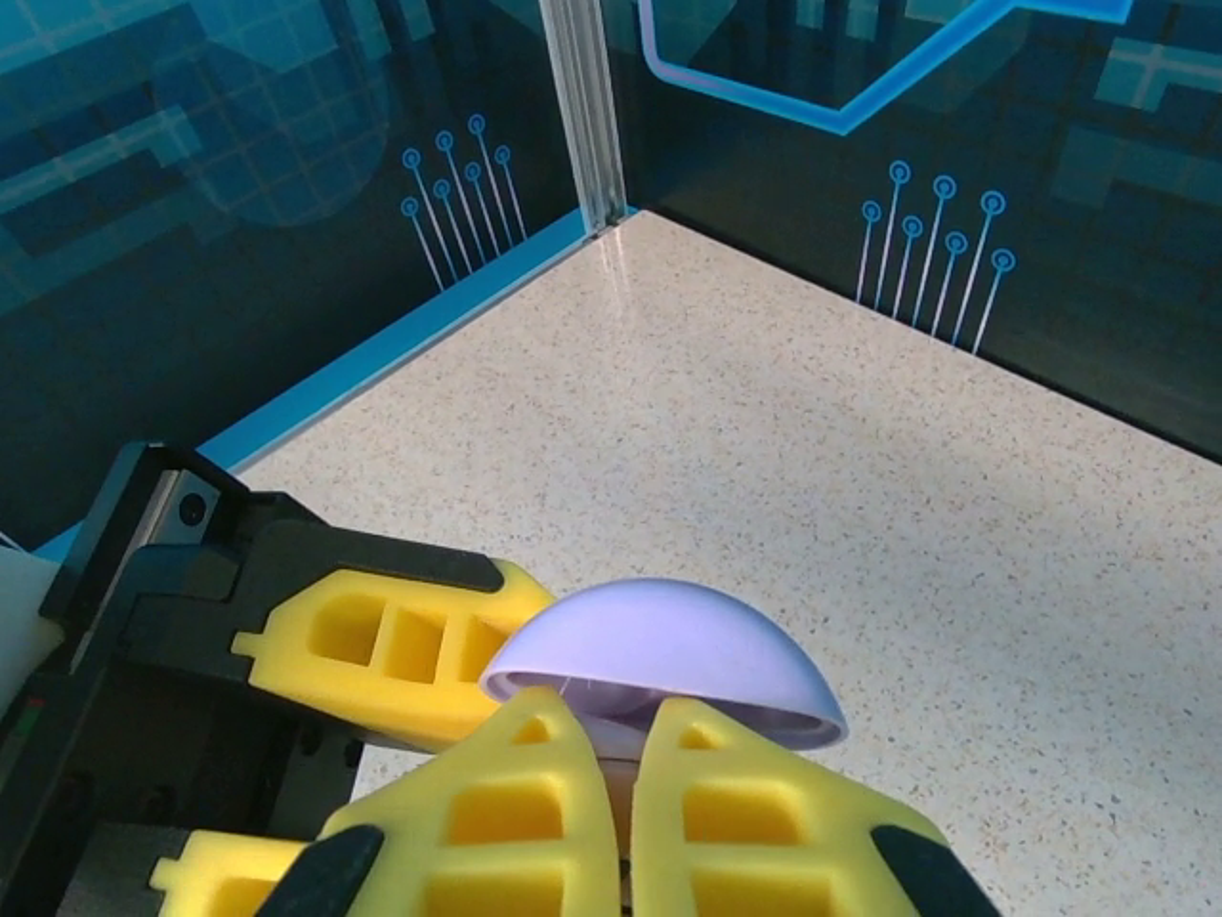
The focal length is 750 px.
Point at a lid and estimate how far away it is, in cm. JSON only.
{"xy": [669, 660], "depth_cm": 8.8}
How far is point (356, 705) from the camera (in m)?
0.104
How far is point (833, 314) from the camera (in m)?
0.650
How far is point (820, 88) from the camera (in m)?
0.566
